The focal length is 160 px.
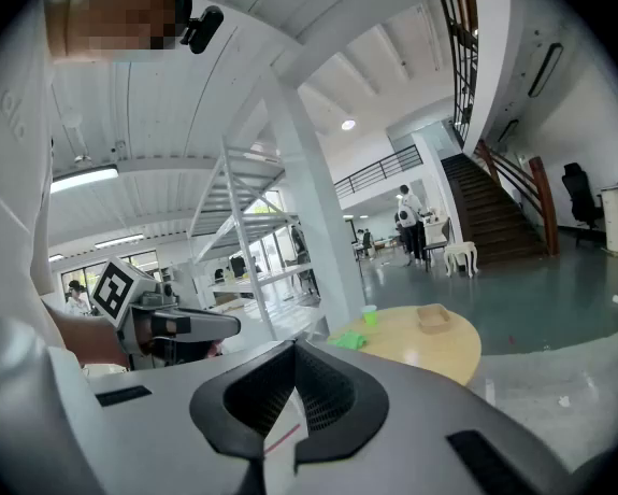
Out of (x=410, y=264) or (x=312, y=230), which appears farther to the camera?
(x=410, y=264)

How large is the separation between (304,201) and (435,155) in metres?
2.352

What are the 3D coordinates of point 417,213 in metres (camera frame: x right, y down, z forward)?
(2.155, -0.693, 2.900)

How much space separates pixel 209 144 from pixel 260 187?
120.6 cm

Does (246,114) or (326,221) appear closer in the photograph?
(326,221)

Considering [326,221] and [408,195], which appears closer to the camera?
[326,221]

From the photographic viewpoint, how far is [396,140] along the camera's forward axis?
5458mm

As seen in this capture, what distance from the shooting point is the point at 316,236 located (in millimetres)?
1097

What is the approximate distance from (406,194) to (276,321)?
3396mm

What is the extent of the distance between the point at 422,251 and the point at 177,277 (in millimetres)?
6222

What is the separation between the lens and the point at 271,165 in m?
1.236

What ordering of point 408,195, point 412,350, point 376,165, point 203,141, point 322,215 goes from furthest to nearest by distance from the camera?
point 376,165 → point 408,195 → point 203,141 → point 322,215 → point 412,350

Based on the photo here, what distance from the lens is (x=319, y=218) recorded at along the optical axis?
1051 mm

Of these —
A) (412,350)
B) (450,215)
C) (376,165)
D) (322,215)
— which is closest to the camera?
(412,350)

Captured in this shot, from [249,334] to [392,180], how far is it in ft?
22.244

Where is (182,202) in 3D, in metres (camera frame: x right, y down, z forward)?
(-2.674, -0.988, 2.862)

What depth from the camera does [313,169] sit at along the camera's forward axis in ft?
3.481

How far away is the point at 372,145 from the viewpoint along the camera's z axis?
5.908 meters

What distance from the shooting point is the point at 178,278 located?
3829 millimetres

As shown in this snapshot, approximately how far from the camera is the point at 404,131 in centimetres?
517.4

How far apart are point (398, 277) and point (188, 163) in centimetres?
385.1

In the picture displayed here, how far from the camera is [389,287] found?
2421mm

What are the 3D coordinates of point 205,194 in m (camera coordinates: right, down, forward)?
(-0.880, -0.470, 1.224)
